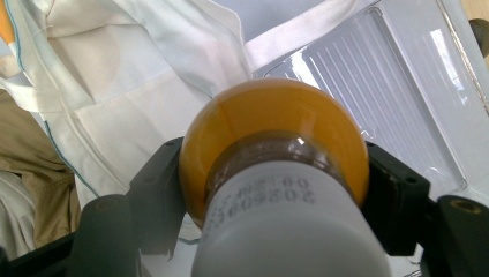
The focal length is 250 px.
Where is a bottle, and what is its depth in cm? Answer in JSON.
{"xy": [273, 159], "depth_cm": 7.0}
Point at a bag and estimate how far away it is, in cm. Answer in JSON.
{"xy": [126, 61], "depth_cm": 30.0}
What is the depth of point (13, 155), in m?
0.413
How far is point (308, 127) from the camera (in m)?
0.079
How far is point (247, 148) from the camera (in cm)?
7.5
